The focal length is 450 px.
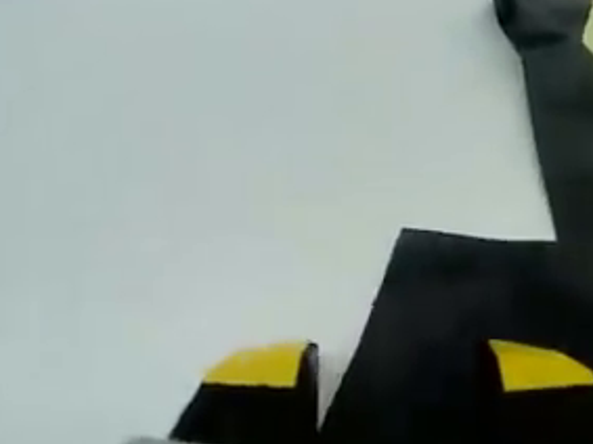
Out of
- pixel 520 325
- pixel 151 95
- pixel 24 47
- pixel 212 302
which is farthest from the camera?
pixel 24 47

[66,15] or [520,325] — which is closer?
[520,325]

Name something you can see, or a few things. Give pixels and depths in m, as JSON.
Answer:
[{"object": "white round table", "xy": [124, 89], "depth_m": 0.233}]

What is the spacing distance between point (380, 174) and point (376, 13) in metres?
0.12

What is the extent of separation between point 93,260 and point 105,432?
71 millimetres

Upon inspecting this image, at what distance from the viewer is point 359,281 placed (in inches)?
6.06

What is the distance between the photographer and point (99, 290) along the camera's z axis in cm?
16.8

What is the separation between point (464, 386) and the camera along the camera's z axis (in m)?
0.12

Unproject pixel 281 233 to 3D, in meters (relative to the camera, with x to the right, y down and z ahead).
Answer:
(-0.006, 0.004, 0.169)

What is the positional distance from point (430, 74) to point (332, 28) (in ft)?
0.22

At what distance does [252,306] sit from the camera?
15.6 centimetres

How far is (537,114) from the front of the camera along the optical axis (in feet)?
0.55

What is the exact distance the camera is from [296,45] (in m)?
0.23

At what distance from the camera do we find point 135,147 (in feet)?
0.68

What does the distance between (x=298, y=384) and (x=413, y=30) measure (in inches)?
7.82

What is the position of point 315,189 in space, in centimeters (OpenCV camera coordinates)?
(0.8, -1.3, 17.8)

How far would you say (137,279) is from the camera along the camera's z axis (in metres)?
0.17

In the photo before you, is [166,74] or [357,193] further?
[166,74]
